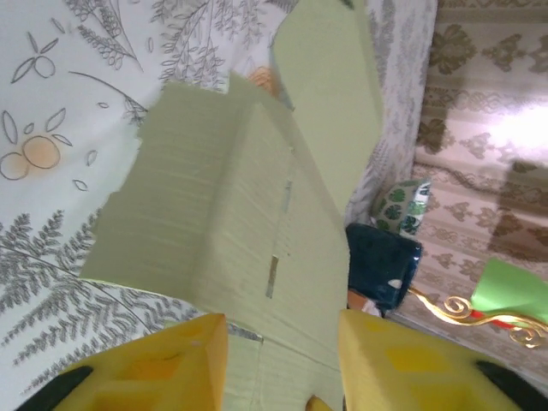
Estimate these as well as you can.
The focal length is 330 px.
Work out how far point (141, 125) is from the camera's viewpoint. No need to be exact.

Roughly 152 millimetres.

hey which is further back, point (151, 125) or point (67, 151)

Point (151, 125).

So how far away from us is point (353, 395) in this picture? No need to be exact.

Roughly 78 millimetres.

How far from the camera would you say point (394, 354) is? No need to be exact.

Roughly 70 millimetres.

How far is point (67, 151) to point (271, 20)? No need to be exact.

Roughly 138 millimetres.

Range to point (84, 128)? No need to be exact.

Roughly 133 millimetres.

